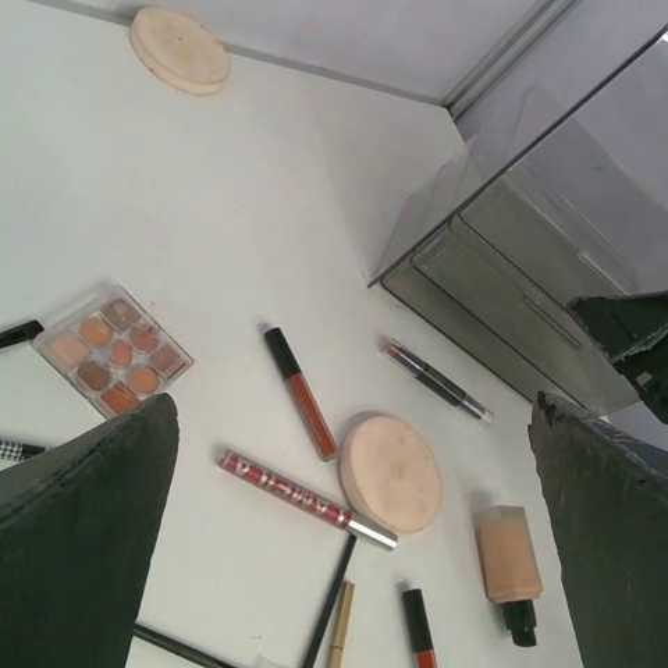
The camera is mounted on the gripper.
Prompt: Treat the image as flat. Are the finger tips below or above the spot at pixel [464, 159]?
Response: below

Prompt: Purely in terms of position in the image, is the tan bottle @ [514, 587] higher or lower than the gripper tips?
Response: lower

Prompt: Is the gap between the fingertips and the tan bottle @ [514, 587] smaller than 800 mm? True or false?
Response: true

